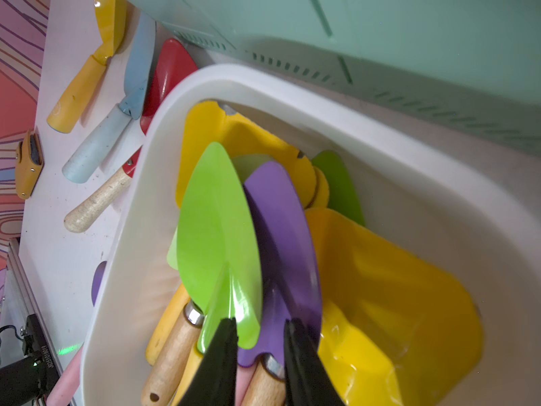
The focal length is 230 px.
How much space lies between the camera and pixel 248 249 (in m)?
0.100

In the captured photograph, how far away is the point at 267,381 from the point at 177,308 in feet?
0.264

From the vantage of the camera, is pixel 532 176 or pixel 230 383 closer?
pixel 230 383

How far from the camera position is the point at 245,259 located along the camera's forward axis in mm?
101

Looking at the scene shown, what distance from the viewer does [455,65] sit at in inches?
2.54

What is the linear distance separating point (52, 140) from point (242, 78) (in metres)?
0.454

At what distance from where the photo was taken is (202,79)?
0.097m

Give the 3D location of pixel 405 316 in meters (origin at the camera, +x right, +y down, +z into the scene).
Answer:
(0.047, 0.037, 0.081)

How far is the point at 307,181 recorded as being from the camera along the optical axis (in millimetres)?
107

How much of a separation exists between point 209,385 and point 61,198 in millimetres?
429

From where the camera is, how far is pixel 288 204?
0.083 m

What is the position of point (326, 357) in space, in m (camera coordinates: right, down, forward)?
(0.028, 0.072, 0.115)

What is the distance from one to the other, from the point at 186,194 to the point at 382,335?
0.109 meters

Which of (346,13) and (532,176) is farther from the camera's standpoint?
(532,176)

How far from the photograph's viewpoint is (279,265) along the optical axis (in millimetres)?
96

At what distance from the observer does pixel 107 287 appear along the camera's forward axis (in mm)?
144
